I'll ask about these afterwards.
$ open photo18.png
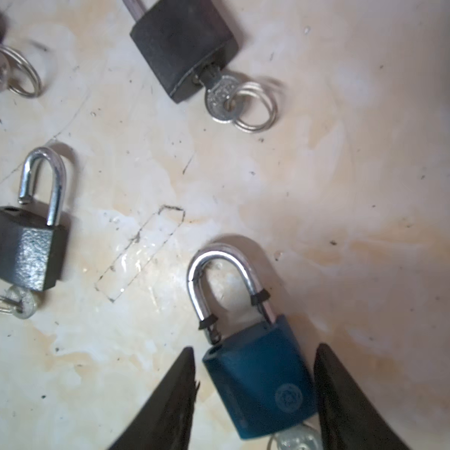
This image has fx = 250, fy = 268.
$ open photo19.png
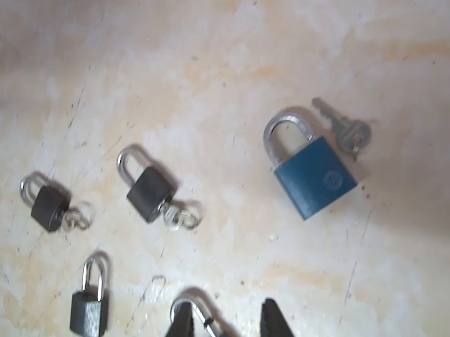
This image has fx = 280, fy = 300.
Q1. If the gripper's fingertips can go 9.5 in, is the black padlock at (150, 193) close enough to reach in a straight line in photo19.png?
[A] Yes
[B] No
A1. [A]

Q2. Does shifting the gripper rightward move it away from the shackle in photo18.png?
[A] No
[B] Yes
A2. [B]

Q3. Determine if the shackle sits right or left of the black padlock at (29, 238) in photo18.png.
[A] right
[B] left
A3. [A]

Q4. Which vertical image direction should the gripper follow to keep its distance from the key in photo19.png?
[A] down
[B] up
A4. [A]

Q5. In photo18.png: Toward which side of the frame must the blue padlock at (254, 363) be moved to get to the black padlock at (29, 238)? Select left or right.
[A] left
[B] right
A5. [A]

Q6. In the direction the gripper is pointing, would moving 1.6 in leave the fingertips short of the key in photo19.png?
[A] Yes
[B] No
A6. [A]

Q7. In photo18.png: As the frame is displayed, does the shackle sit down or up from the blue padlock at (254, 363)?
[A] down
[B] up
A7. [B]

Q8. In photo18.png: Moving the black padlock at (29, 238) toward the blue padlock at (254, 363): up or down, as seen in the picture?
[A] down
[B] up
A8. [A]

